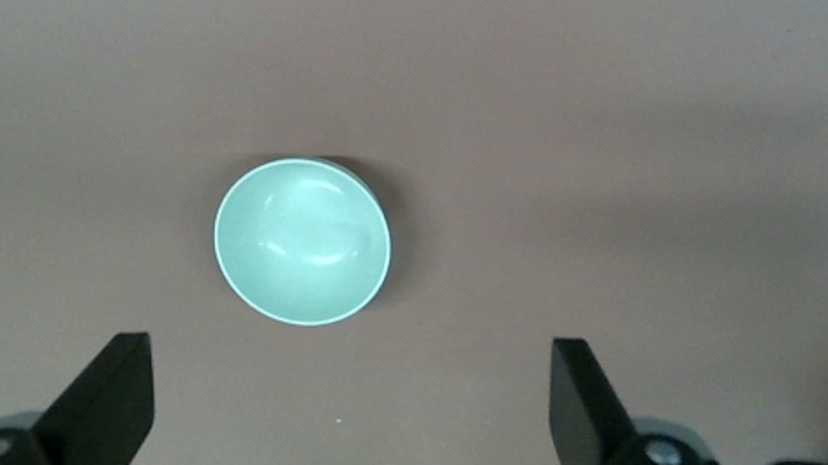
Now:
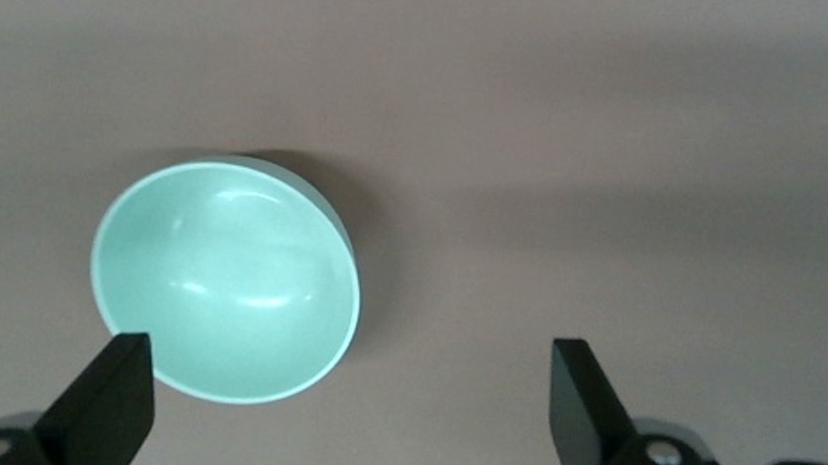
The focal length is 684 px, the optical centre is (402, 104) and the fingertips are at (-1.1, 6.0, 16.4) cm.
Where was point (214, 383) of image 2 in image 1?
[283, 310]
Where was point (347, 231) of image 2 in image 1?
[382, 214]
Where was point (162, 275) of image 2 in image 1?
[255, 238]
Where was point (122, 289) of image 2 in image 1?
[230, 246]
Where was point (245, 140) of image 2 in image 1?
[315, 149]
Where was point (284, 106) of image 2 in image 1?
[343, 127]
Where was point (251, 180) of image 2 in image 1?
[318, 176]
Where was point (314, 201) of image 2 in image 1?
[364, 189]
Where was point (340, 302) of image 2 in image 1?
[375, 261]
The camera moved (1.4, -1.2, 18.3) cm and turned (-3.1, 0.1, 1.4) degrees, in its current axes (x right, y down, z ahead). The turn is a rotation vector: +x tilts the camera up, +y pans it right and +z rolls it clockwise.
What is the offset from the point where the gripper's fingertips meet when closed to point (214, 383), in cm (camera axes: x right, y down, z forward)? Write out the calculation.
Match in image 1: (283, 310)
Lens distortion: small
With the camera's turn undone = (283, 310) rotated by (3.1, -0.1, -1.4) degrees = (288, 273)
Shift in y = 273 − 383 = -110 px
Pixels from centre = 273 − 104 = 169 px
Depth = (focal length × move down − pixels from centre × move ahead) ÷ shift = (684 × (-1.2) − 169 × 18.3) ÷ (-110) = (-820.8 − 3092.7) ÷ (-110) = -3913.5 ÷ (-110) = 35.6 cm
Right of the camera ≈ -9.9 cm
Down from the camera ≈ 14.6 cm
From the fingertips = (right, down, depth) − fingertips = (-9.9, 14.6, 35.6) − (-1.1, 6.0, 16.4) = (-8.8, 8.6, 19.2) cm
Between the fingers? no
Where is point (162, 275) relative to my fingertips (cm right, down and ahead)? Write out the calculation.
Match in image 1: (255, 238)
Lens distortion: small
With the camera's turn undone = (255, 238) rotated by (3.1, -0.1, -1.4) degrees = (258, 204)
Shift in x = 258 − 162 = 96 px
Pixels from centre = 258 − 402 = -144 px
Depth = (focal length × move right − pixels from centre × move ahead) ÷ shift = (684 × 1.4 − (-144) × 18.3) ÷ 96 = (957.6 − (-2635.2)) ÷ 96 = 3592.8 ÷ 96 = 37.4 cm
Right of the camera = (x − centre x) × depth ÷ focal length = (162 − 402) × 37.4 ÷ 684 = -13.1 cm
Down from the camera = (y − centre y) × depth ÷ focal length = (275 − 104) × 37.4 ÷ 684 = 9.3 cm
From the fingertips = (right, down, depth) − fingertips = (-13.1, 9.3, 37.4) − (-1.1, 6.0, 16.4) = (-12.0, 3.3, 21.0) cm
Between the fingers? no
